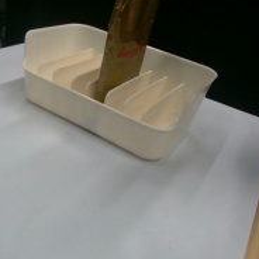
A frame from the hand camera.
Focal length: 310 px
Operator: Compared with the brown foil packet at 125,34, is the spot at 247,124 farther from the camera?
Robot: Yes
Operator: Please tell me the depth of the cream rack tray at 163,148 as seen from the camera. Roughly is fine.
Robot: Approximately 36 centimeters
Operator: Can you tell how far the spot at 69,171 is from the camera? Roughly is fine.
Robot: Approximately 32 centimeters
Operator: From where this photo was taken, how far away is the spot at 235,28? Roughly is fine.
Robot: Approximately 71 centimeters
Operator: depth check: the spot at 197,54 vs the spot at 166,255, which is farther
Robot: The spot at 197,54
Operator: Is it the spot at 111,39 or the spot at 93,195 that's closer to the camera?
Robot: The spot at 93,195
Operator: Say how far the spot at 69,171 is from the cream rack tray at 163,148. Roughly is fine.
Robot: Approximately 11 centimeters
